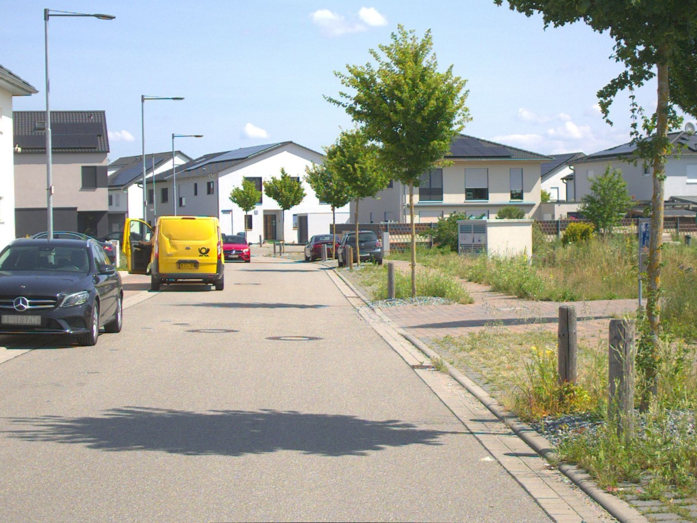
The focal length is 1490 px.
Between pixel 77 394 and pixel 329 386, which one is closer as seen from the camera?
pixel 77 394

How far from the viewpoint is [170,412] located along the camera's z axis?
1275 centimetres

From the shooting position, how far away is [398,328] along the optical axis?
2457 centimetres

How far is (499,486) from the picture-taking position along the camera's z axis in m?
9.14

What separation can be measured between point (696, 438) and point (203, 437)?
12.3 feet

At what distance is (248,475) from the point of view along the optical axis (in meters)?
9.55

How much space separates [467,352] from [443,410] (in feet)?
19.5

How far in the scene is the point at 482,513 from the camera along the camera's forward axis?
26.9 feet

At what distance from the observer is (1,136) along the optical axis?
42.3 metres

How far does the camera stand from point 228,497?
28.5 ft

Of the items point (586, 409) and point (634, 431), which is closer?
point (634, 431)

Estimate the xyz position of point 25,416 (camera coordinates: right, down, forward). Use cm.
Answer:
(-271, 129, 1249)

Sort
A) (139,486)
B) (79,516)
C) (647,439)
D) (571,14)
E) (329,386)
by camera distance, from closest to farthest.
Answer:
1. (79,516)
2. (139,486)
3. (647,439)
4. (571,14)
5. (329,386)

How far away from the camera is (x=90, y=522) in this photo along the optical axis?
7885mm

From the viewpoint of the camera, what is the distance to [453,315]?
2733 cm

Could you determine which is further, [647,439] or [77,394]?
[77,394]

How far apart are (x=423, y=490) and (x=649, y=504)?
4.58 feet

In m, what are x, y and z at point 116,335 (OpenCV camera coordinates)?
(-3.47, 1.10, 22.27)

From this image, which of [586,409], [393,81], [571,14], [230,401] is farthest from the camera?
[393,81]

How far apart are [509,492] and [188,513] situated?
6.55 feet

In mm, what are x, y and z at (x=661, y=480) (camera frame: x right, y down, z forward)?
(1877, 1309, 9000)

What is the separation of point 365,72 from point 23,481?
23.3 meters

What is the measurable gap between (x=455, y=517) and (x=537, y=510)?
22.4 inches
